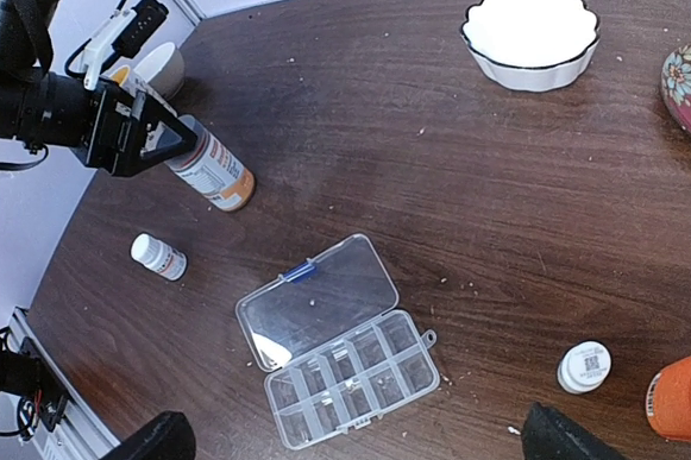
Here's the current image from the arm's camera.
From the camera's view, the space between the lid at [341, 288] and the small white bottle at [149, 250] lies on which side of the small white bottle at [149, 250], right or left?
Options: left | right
right

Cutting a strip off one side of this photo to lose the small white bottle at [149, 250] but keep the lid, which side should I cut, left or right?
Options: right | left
left

